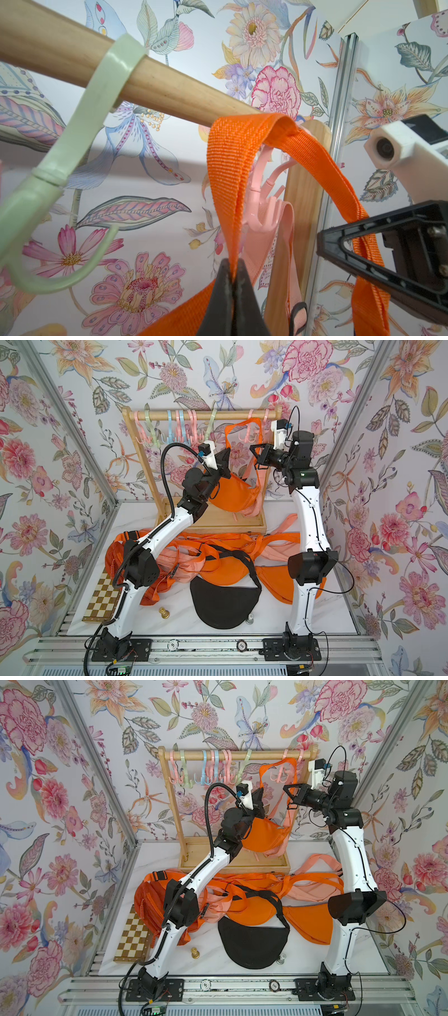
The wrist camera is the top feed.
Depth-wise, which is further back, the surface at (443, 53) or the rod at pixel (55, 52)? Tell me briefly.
The surface at (443, 53), by depth.
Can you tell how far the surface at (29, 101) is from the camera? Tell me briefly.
The depth is 0.223 m.
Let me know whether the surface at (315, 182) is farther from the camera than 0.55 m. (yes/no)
No.
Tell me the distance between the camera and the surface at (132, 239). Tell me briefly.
It's 0.308 m away.
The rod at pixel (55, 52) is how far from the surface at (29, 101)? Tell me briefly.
Around 0.198 m.
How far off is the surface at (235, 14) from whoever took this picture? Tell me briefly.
The camera is 0.355 m from the surface at (235, 14).
